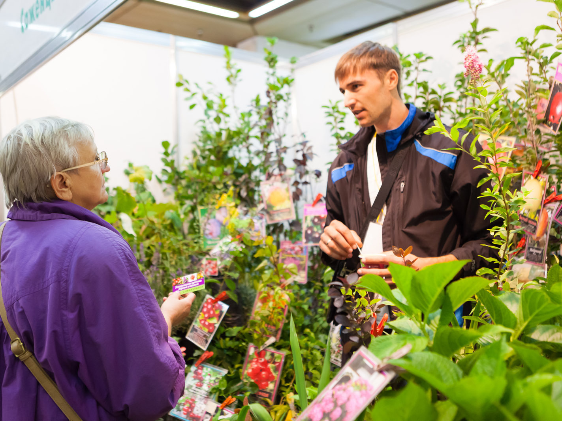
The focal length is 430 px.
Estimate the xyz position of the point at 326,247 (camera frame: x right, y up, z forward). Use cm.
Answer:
(17, -14, 164)

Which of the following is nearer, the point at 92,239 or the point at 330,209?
the point at 92,239

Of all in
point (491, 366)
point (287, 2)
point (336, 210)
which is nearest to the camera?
point (491, 366)

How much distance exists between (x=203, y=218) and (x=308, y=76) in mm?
1396

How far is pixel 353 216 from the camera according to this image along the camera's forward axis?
1781 mm

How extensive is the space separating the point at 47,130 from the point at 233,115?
210 cm

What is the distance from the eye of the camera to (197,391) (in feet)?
6.02

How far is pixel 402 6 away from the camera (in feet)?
21.3

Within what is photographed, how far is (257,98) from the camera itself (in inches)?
111

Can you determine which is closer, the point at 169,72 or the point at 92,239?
the point at 92,239

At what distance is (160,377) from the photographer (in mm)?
1011

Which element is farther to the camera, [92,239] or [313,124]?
[313,124]

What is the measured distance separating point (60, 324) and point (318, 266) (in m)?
1.93

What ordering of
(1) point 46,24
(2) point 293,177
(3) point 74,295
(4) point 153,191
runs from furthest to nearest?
(2) point 293,177, (4) point 153,191, (1) point 46,24, (3) point 74,295

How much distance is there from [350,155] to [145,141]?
152cm

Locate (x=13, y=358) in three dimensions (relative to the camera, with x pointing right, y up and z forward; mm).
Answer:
(-623, -343, 991)

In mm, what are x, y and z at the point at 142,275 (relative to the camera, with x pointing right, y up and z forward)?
(-340, -160, 1052)

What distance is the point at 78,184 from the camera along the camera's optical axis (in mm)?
1138

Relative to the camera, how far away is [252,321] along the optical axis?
6.47ft

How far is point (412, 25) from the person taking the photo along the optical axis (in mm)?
2411

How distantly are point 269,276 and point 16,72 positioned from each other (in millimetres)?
1395

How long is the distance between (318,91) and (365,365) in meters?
2.74

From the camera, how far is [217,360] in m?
2.02
